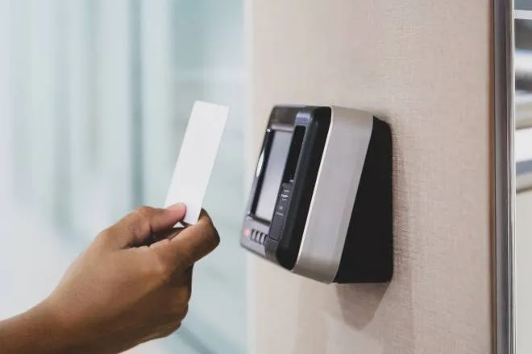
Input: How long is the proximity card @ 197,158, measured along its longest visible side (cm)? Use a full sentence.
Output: The span of the proximity card @ 197,158 along its longest direction is 8.9 cm.
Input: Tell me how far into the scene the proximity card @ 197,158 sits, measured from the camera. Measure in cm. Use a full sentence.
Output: The distance from the camera to the proximity card @ 197,158 is 84.2 cm.
